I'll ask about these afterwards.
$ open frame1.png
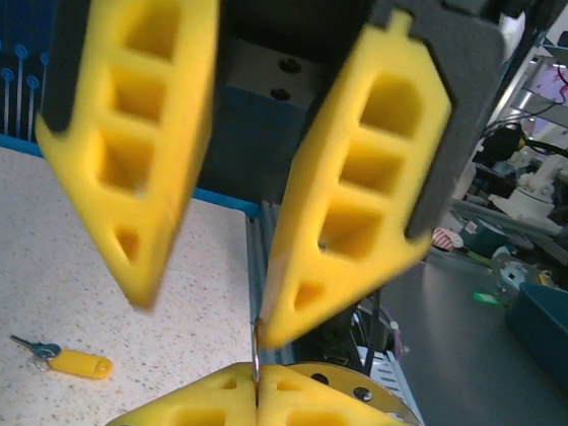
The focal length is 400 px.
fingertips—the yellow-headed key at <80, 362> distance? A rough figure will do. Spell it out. ten inches
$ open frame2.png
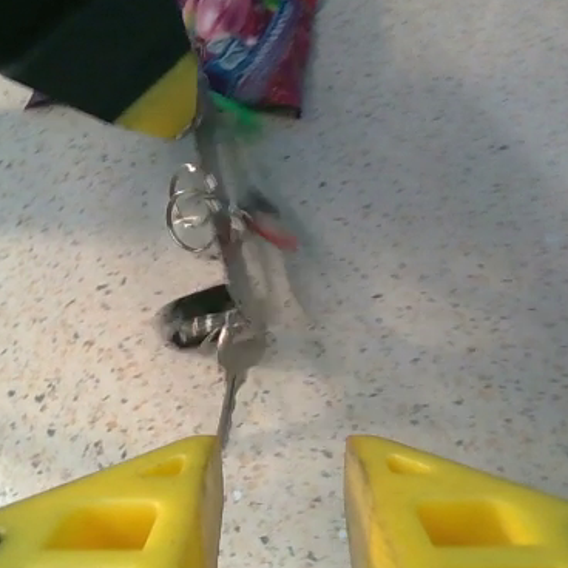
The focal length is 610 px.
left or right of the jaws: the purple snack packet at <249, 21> left
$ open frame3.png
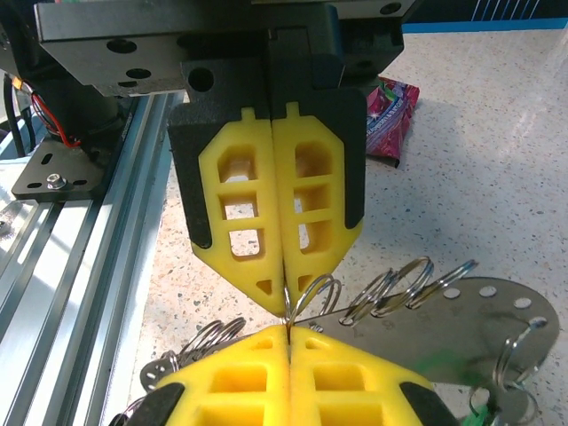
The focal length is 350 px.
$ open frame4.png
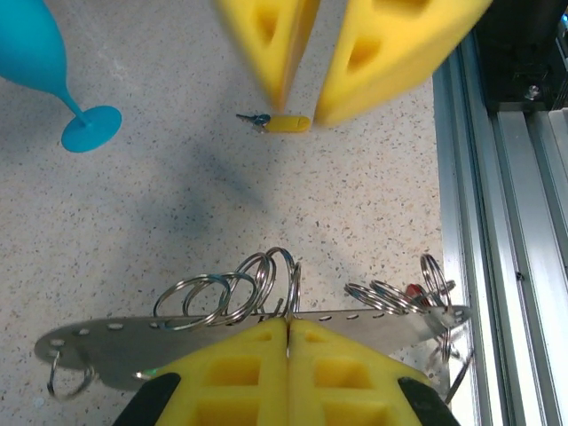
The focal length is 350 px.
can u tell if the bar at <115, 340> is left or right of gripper left
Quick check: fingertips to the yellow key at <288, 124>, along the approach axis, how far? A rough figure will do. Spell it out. eleven inches
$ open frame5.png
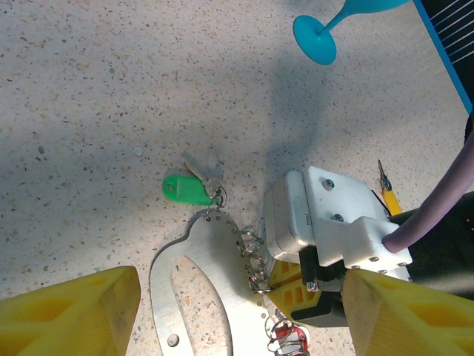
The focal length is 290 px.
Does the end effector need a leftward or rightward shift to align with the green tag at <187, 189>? left
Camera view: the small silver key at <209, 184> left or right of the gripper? left
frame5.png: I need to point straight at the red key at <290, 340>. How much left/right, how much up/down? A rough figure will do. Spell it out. right: two inches, down: six inches
